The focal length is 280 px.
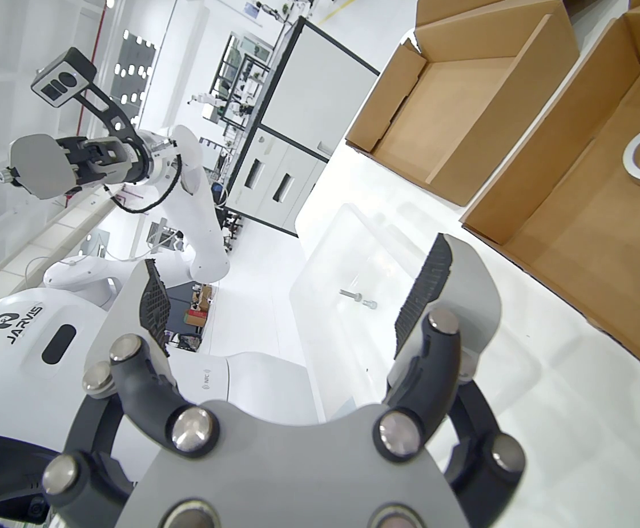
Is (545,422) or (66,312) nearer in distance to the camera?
(545,422)

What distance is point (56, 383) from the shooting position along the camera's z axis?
319mm

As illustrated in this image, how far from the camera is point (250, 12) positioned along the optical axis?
14.664ft

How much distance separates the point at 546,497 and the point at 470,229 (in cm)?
22.3

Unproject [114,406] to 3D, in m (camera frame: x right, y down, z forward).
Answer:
(-0.057, 0.039, 0.072)

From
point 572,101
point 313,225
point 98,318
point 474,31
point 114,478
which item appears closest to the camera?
point 114,478

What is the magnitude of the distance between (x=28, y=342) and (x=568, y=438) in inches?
23.07

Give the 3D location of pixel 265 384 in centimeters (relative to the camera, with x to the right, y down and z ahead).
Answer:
(-10.0, 21.1, 48.4)

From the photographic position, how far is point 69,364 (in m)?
0.35

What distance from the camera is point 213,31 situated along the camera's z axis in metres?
4.56

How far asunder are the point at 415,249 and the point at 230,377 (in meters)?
0.38

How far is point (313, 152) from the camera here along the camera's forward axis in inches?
43.23

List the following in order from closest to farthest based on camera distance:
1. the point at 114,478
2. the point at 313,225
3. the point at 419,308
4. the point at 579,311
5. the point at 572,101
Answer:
1. the point at 114,478
2. the point at 419,308
3. the point at 579,311
4. the point at 572,101
5. the point at 313,225

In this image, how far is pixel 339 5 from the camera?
3738mm

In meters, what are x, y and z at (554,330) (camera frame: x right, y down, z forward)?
(0.201, 0.058, 0.243)

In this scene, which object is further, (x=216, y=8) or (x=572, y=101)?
(x=216, y=8)

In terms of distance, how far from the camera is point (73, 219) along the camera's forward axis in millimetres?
4813

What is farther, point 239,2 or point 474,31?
point 239,2

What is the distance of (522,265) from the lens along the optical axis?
0.23 metres

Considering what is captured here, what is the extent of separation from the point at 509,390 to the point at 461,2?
643 mm

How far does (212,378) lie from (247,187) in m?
0.85

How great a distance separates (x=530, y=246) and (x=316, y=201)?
23.16 inches

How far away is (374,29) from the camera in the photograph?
249.9 cm
